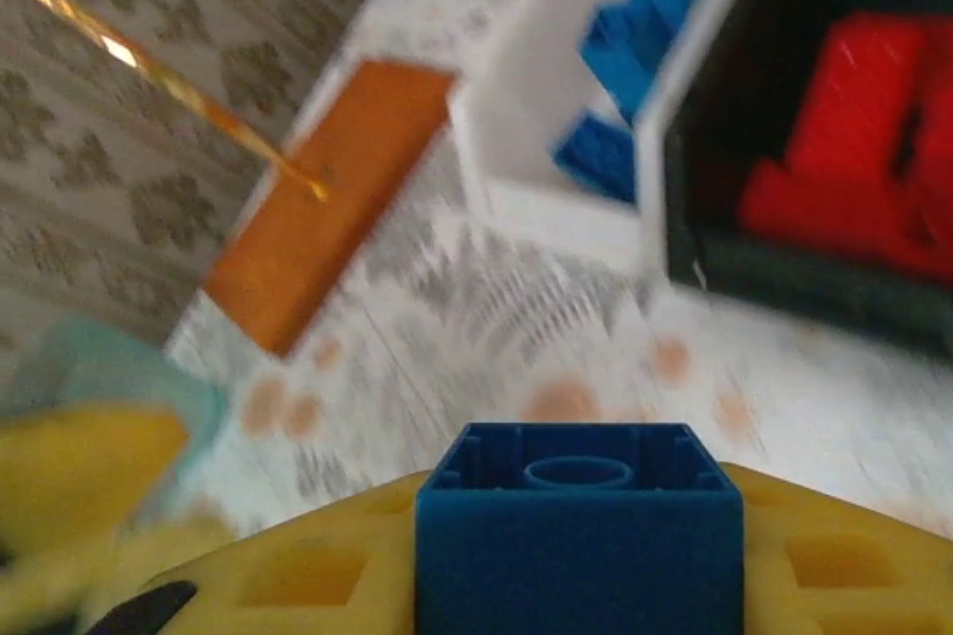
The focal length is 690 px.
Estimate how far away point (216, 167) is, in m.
0.601
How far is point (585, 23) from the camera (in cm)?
36.2
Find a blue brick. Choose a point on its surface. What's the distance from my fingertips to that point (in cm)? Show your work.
Where the fingertips would meet: at (575, 504), depth ~ 9.3 cm
Blue brick: at (576, 556), depth ~ 6.6 cm
Ahead = object depth - fingertip depth = 6.6 - 9.3 = -2.7 cm
Right of the fingertips ~ 0.0 cm
Down from the fingertips ~ -0.5 cm
Straight-line distance = sqrt(ahead**2 + right**2 + down**2) = sqrt((-2.7)**2 + 0.0**2 + (-0.5)**2) = 2.7 cm
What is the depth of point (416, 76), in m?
0.471
